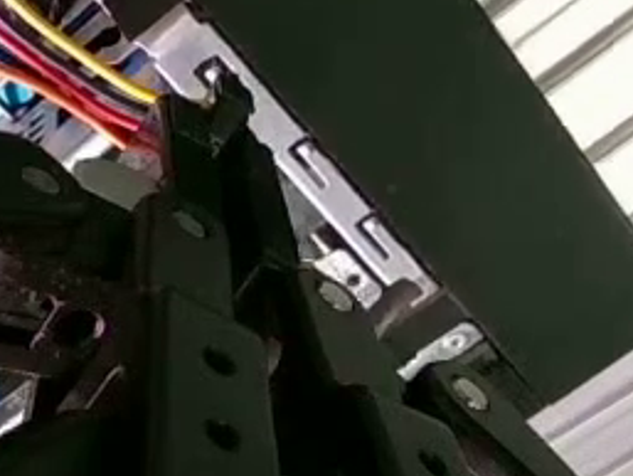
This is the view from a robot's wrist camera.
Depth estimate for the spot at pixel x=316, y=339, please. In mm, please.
118
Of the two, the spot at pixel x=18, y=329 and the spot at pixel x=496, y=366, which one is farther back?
spot at pixel x=496, y=366
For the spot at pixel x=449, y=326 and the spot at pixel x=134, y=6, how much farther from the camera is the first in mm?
50
